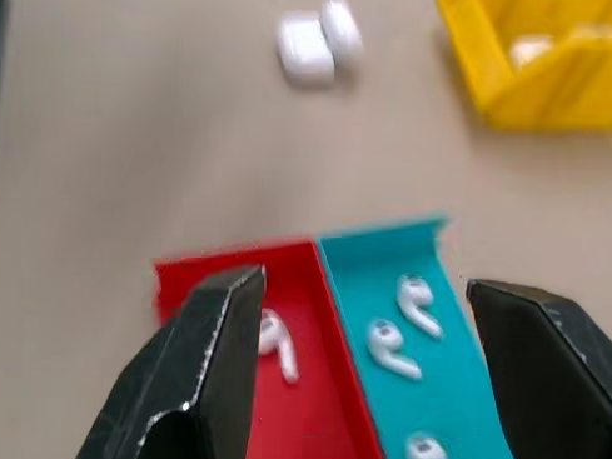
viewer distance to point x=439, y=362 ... 9.5 inches
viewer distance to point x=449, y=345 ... 9.7 inches
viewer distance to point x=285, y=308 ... 9.6 inches
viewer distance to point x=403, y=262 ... 10.6 inches
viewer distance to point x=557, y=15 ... 14.6 inches
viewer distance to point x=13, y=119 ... 11.6 inches
